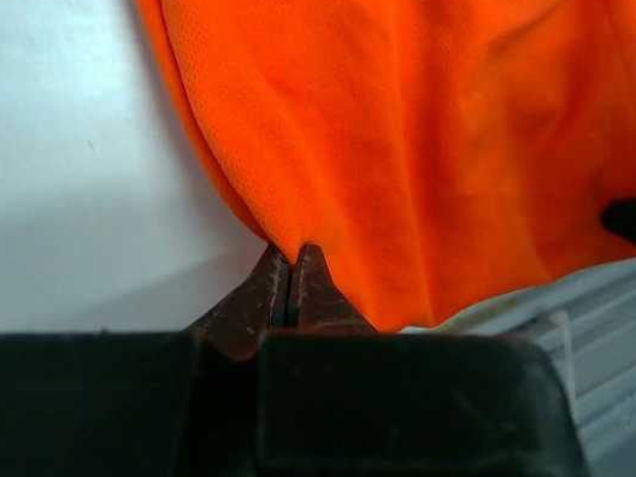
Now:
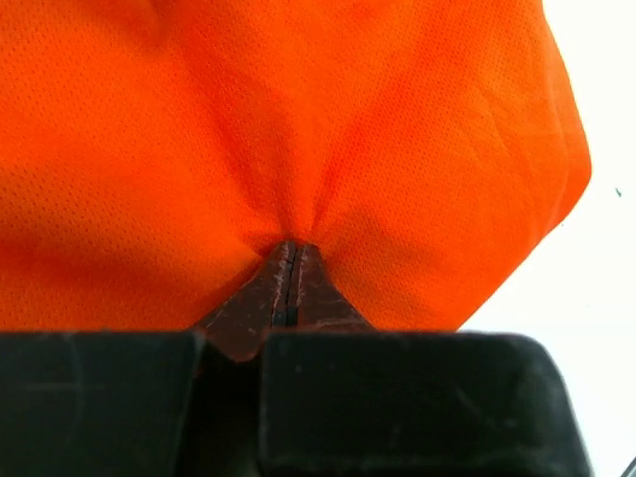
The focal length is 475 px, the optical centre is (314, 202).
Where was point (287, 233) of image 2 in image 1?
moved
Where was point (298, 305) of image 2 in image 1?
on the gripper
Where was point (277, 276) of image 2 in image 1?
on the gripper
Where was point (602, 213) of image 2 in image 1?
out of view
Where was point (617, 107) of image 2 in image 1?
out of view
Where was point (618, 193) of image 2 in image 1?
out of view
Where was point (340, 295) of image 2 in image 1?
on the gripper
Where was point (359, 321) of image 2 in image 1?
on the gripper
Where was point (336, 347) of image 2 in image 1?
on the gripper
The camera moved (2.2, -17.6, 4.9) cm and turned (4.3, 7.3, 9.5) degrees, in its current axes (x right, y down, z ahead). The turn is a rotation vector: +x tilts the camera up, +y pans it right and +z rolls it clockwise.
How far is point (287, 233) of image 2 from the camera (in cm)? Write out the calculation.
In image 1: it moved, so can't triangulate
Depth: about 14.4 cm
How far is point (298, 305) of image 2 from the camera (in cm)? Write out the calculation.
In image 1: it moves with the camera, so can't triangulate
Depth: about 9.4 cm
